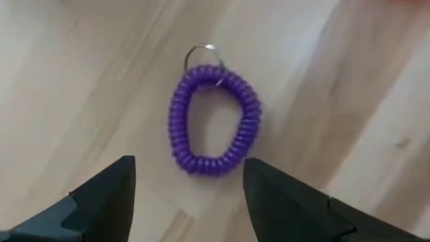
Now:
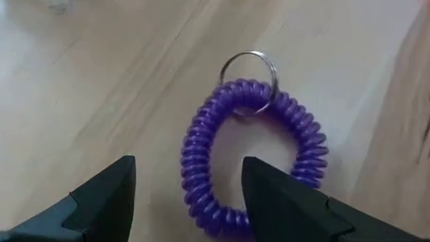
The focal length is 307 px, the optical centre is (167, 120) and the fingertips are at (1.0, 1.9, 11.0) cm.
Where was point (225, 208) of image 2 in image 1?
[198, 157]
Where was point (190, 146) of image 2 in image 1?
[173, 119]
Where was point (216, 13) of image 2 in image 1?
[187, 0]
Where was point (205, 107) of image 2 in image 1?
[178, 90]
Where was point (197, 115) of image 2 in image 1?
[174, 97]
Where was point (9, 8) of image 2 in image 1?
out of view
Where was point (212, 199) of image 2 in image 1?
[189, 154]
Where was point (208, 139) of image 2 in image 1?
[184, 113]
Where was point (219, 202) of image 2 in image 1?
[195, 153]
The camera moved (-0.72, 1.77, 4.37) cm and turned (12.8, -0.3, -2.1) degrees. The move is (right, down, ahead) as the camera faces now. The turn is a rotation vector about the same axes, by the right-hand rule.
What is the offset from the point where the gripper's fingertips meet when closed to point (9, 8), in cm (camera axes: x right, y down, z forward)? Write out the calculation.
In image 1: out of view, so can't triangulate
Depth ~ 14.4 cm
Right of the camera = (x - centre x) * depth / focal length = (9 - 167) * 14.4 / 307 = -7.4 cm
Down from the camera = (y - centre y) * depth / focal length = (8 - 120) * 14.4 / 307 = -5.3 cm
From the fingertips = (right, down, depth) - fingertips = (-7.4, -5.3, 14.4) - (1.0, 1.9, 11.0) = (-8.4, -7.2, 3.4) cm
Between the fingers? no
